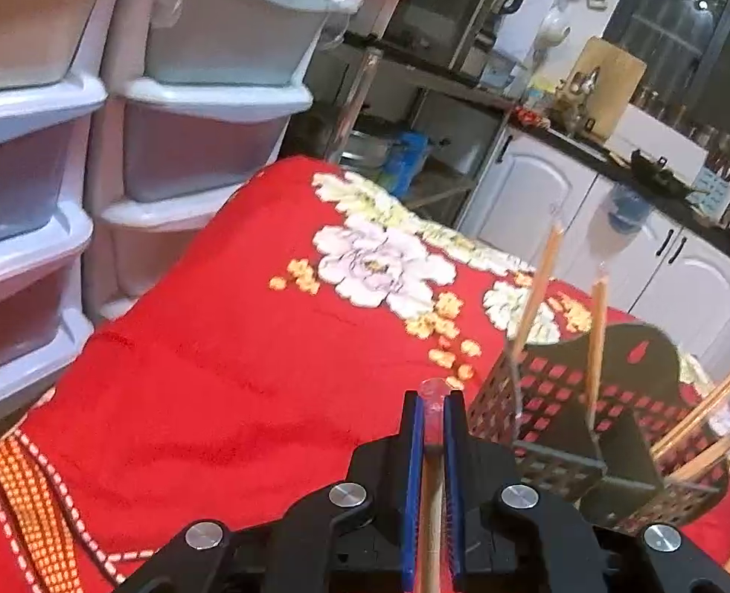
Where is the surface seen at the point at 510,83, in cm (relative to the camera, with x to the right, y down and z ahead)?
(59.0, -90.4, 171.8)

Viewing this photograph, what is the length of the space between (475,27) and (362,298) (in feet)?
3.011

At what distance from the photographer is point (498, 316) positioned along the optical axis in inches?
20.03

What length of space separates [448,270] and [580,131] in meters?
1.885

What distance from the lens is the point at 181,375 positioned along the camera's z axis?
0.304 meters

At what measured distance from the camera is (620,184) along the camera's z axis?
154.2 cm

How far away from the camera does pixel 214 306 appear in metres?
0.377

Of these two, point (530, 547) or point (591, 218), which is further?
point (591, 218)

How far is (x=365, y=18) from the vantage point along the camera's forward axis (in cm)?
70.4

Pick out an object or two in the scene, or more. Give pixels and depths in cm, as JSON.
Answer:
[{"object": "dark perforated utensil basket", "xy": [588, 419], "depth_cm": 24.7}, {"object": "red flowered tablecloth", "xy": [224, 374], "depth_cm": 31.9}]

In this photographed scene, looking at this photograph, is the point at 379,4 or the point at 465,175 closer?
the point at 379,4

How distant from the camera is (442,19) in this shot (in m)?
0.842

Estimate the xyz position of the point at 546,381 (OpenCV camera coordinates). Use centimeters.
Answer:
(11.4, 5.4, 27.1)

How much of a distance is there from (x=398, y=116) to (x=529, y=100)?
2.510 ft

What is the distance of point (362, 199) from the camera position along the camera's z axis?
620 mm

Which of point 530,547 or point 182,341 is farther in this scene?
point 182,341

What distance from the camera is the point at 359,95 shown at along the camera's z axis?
71.7cm

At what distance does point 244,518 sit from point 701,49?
2727 millimetres
